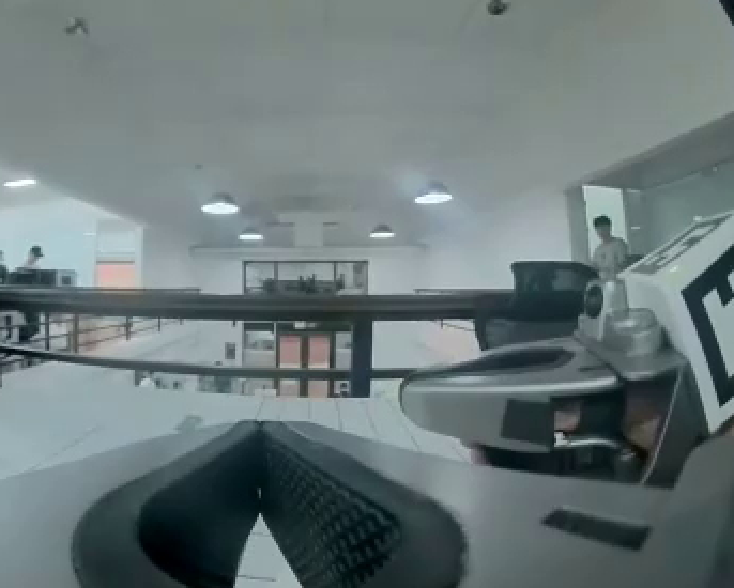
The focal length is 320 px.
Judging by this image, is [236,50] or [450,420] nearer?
[450,420]

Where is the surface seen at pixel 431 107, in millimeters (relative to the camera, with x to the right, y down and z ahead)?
(975, -2438, 4062)

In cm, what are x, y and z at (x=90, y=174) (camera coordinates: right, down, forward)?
(-315.3, -141.1, 267.3)

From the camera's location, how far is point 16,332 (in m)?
2.015

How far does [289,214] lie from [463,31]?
4.068 m

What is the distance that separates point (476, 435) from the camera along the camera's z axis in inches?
6.15

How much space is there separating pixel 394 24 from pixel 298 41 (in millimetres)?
978

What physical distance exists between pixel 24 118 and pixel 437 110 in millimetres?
4851

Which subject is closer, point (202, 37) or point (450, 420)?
point (450, 420)

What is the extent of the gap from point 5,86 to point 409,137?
5.088m

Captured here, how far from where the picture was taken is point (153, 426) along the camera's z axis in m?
0.532

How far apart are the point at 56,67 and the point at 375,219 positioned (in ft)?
18.515

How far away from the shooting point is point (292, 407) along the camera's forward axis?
752 mm

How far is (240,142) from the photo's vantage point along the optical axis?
420.5 centimetres

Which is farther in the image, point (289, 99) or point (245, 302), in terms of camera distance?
point (289, 99)

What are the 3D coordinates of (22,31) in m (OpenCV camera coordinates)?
(-2.773, -2.330, 1.162)

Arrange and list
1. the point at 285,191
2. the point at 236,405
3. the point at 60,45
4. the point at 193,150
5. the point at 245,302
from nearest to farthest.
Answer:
the point at 236,405
the point at 245,302
the point at 60,45
the point at 193,150
the point at 285,191

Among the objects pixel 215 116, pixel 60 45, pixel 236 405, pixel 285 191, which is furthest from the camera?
pixel 285 191

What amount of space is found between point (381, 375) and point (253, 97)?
3773 millimetres

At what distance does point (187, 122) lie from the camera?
136.94 inches

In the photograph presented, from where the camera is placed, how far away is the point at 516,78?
352.9cm

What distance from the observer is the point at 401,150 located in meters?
5.118

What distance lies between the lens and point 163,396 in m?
0.695
